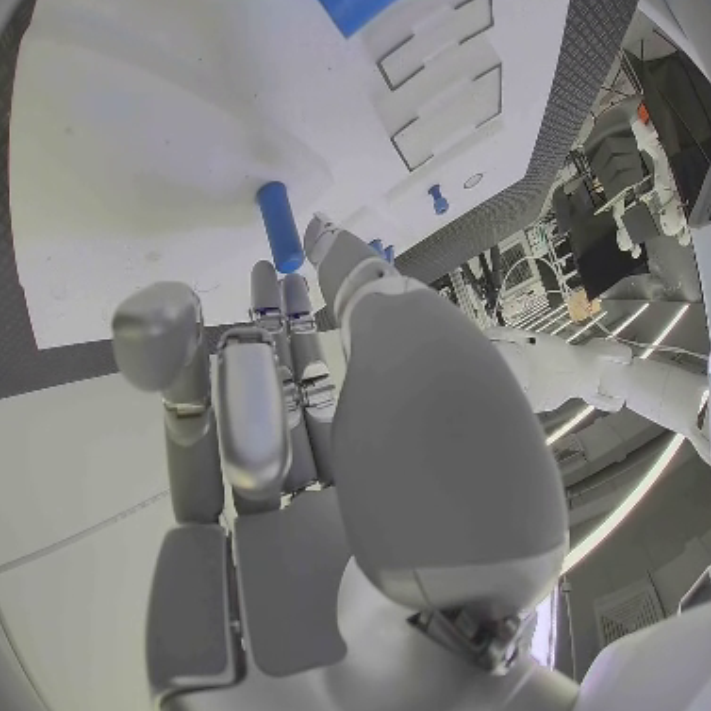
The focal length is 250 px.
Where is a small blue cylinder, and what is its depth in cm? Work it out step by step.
Pixel: (283, 238)
Edges: (268, 184), (292, 269)
Apparent size = sqrt((292 - 268)^2 + (269 - 184)^2) = 88 px
True size ≈ 4.2 cm
Depth = focal length * true size / apparent size = 250 * 4.2 / 88 = 11.9 cm
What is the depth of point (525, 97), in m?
0.139
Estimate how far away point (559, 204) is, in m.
1.437
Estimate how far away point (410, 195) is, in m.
0.212
